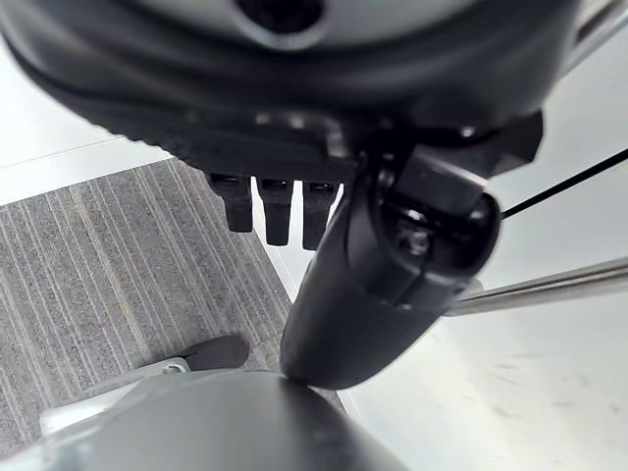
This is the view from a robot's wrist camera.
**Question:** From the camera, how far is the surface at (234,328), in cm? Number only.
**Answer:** 59.5

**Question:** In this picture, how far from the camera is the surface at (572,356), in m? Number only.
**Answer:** 0.122

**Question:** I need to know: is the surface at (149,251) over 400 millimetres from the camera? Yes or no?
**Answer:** Yes.

